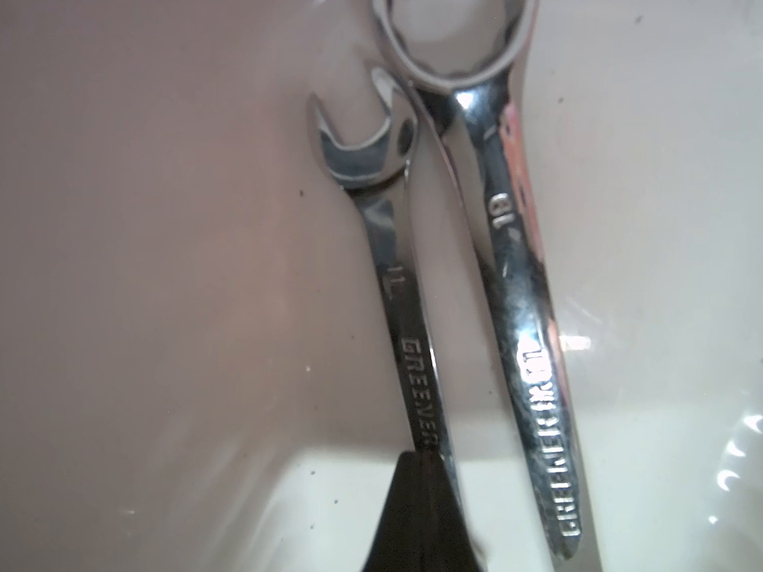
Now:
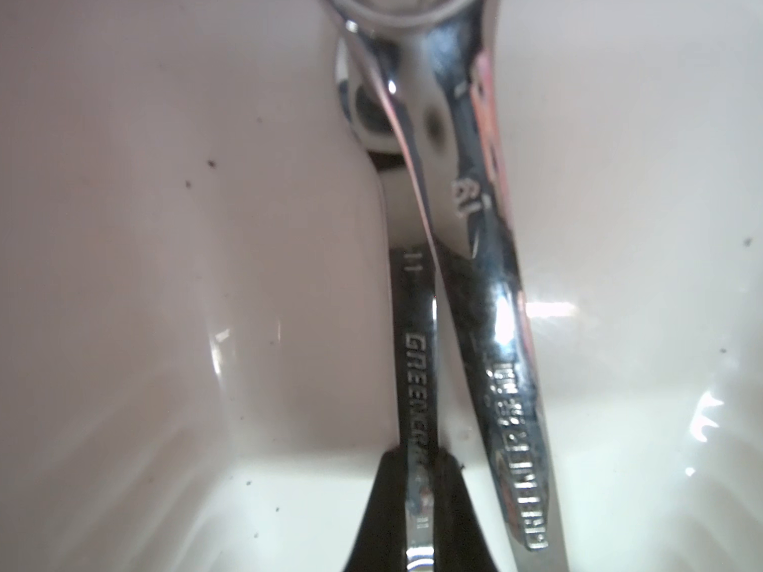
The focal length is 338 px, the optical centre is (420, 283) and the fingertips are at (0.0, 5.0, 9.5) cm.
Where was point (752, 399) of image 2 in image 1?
out of view
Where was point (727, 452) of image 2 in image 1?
out of view
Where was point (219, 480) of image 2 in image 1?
[289, 467]
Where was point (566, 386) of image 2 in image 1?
[596, 397]
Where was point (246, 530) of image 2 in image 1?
[304, 520]
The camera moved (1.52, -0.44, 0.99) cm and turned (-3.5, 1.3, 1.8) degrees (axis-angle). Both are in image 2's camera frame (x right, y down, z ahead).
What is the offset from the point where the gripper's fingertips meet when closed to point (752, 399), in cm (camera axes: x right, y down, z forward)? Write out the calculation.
Match in image 1: out of view, so can't triangulate
Depth by eye ≈ 8.0 cm
Right of the camera ≈ 7.9 cm
Down from the camera ≈ 2.6 cm
Offset = (right, down, depth) - fingertips = (7.9, 2.6, 8.0) - (0.0, 5.0, 9.5) = (7.9, -2.4, -1.5) cm
Is that point where the fingertips would close? no
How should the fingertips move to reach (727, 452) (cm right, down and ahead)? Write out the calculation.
Match in image 1: out of view, so can't triangulate
Depth by eye ≈ 8.8 cm
Right of the camera ≈ 8.0 cm
Down from the camera ≈ 4.1 cm
Offset = (right, down, depth) - fingertips = (8.0, 4.1, 8.8) - (0.0, 5.0, 9.5) = (8.0, -0.9, -0.7) cm
Is that point where the fingertips would close? no
